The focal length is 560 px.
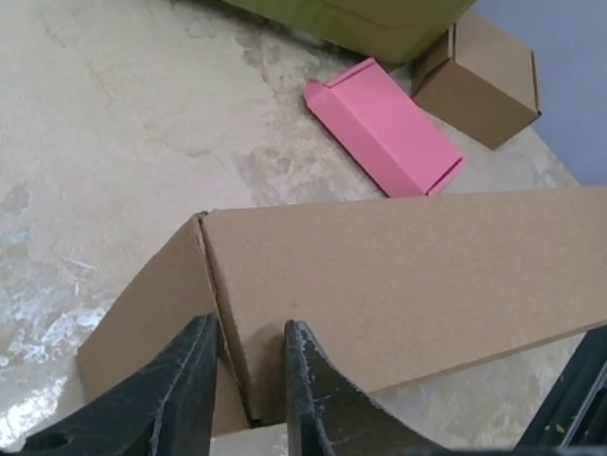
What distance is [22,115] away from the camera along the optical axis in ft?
1.140

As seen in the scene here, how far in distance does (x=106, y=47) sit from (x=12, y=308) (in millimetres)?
211

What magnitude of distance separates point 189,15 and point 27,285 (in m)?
0.273

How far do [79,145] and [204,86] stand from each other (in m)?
0.119

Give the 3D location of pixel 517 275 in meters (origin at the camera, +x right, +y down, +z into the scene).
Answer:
(0.077, 0.017, 0.203)

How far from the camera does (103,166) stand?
14.13 inches

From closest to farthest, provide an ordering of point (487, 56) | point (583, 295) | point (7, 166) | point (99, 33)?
point (583, 295) → point (7, 166) → point (99, 33) → point (487, 56)

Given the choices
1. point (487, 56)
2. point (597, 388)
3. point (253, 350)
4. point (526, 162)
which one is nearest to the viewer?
point (253, 350)

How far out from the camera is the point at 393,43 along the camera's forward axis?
0.505 meters

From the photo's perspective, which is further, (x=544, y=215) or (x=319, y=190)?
(x=319, y=190)

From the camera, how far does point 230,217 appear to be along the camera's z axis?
0.162 meters

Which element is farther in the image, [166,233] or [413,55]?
[413,55]

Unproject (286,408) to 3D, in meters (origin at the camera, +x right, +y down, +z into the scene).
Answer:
(-0.004, 0.045, 0.139)

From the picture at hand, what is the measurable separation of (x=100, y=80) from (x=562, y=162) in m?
0.514

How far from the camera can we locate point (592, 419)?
1.526 feet

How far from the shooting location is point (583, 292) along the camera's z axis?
216 mm

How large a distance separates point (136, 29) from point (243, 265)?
34.0cm

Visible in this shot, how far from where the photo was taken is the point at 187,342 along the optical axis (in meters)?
0.123

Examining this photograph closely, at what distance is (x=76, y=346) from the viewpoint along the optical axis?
0.298 metres

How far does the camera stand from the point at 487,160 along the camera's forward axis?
57.8 cm

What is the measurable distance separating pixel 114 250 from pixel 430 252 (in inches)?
8.44

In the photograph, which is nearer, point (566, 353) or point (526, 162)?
point (566, 353)

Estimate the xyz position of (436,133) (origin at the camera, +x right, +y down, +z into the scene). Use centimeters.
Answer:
(11.9, -8.5, 50.8)
